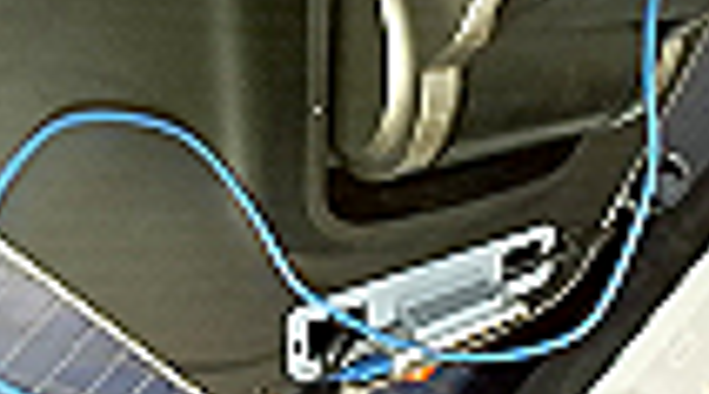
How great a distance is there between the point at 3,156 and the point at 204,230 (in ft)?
0.303

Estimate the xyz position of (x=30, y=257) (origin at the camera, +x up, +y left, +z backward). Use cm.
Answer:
(-2.6, 13.9, -27.7)

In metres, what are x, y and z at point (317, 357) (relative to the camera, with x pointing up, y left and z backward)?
(-0.098, 0.022, -0.376)

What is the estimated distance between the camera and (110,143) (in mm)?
277

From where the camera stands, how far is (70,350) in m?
0.686

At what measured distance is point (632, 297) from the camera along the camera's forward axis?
0.937 metres

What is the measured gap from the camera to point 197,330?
0.333 metres

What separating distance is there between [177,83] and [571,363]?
85.0cm

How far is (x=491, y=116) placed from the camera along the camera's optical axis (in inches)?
10.35

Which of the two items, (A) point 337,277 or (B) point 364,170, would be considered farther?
(A) point 337,277

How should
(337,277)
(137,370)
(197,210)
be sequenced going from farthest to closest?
(137,370)
(337,277)
(197,210)

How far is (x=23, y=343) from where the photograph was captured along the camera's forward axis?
2.152 feet

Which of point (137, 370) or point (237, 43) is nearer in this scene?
point (237, 43)

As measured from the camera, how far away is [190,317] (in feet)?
1.076

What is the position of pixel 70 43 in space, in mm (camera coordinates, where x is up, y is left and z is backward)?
(63, 115, -257)

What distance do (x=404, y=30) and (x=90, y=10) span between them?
0.424 feet

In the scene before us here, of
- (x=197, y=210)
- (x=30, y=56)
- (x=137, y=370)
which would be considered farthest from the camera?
(x=137, y=370)

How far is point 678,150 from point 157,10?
3.953 ft

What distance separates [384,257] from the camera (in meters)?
0.379

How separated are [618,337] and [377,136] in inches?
32.19

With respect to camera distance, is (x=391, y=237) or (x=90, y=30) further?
(x=391, y=237)

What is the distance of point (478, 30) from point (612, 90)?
0.383 ft

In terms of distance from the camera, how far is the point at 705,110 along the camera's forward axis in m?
1.184
